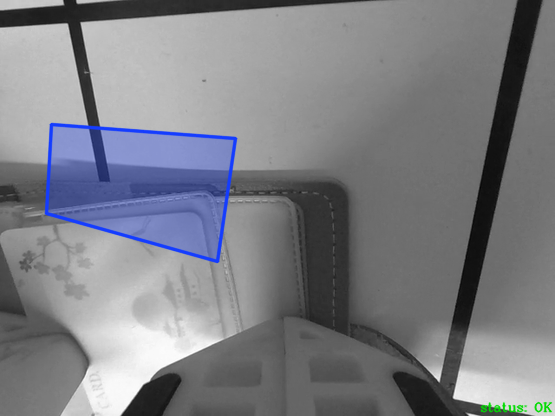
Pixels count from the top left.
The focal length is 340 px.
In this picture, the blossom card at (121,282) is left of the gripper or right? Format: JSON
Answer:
{"answer": "left"}
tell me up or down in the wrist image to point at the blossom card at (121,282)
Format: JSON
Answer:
{"answer": "up"}
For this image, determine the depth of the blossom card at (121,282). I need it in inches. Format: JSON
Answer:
{"answer_in": 3.8}
